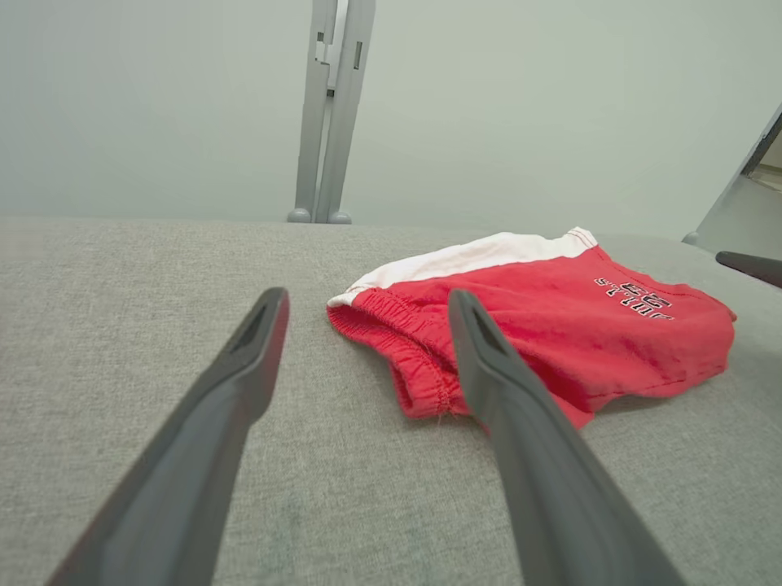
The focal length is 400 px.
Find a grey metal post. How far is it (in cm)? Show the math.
Pixel: (340, 115)
Edges: (303, 108), (356, 113)
Span in the image = √((356 - 303)² + (113 - 108)²) = 53 px
Physical span ≈ 7.9 cm
Depth = focal length × physical span / span in the image = 400 × 7.9 / 53 = 59.6 cm
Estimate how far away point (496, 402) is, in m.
0.08
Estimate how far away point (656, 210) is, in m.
0.90
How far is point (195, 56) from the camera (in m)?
0.52
